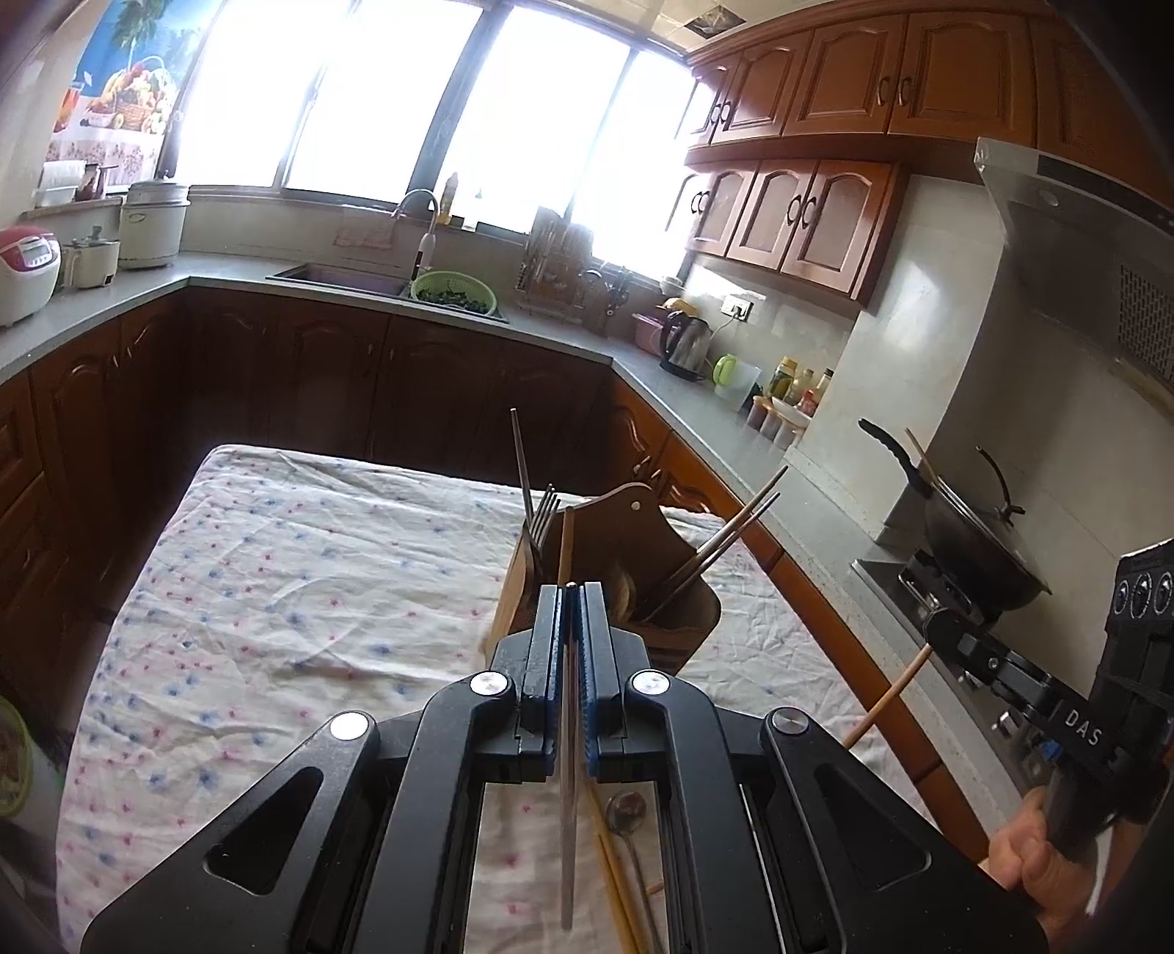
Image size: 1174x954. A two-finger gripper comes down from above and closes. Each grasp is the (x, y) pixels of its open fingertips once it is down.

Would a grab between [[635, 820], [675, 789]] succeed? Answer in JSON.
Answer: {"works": false, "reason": "finger_hits_object"}

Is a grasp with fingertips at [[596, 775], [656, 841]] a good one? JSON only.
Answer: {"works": false, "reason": "blocked"}

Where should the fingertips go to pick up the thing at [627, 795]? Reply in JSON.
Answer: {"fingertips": [[586, 823], [658, 797]]}

